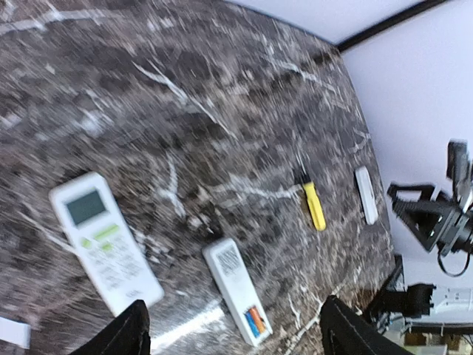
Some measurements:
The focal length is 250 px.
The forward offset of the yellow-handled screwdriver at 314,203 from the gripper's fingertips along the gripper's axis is 29 centimeters.
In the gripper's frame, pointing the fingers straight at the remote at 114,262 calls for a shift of 11 centimeters to the left and 7 centimeters down.
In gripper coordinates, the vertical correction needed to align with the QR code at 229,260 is 11 centimeters down.
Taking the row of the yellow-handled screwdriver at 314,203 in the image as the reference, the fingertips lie below it.
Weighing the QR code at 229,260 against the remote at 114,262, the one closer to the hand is the remote.
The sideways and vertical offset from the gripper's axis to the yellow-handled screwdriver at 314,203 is 14 centimeters to the right and 12 centimeters down.
